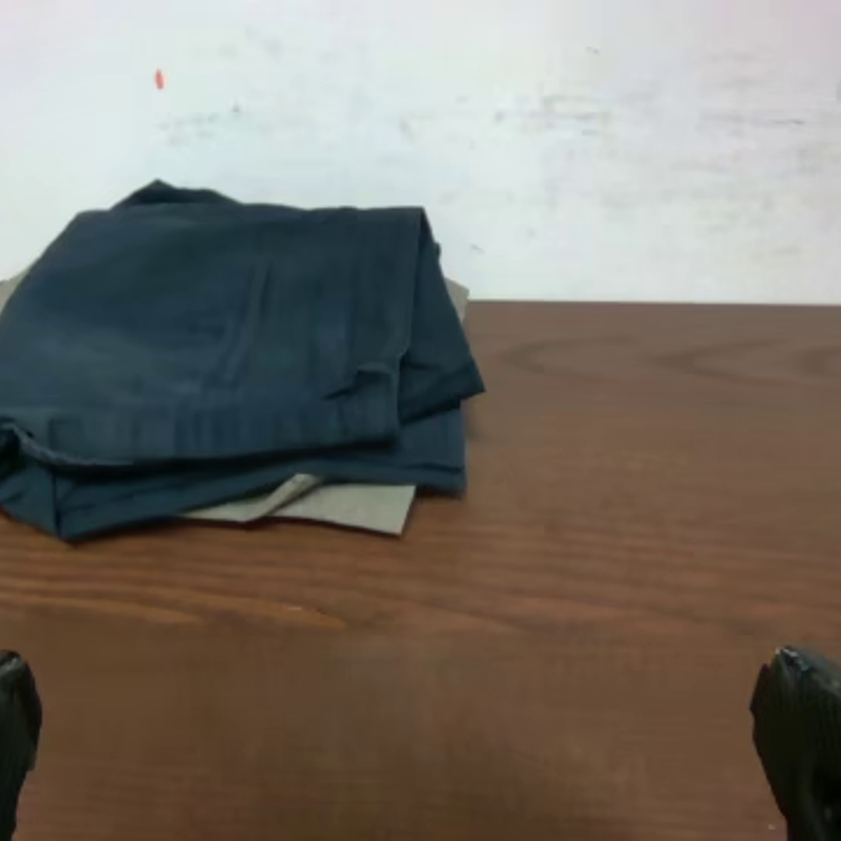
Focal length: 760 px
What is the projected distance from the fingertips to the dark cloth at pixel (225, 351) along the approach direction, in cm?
31.7 centimetres
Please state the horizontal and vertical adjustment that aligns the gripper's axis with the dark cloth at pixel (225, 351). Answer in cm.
left: 9.5 centimetres, then down: 7.7 centimetres
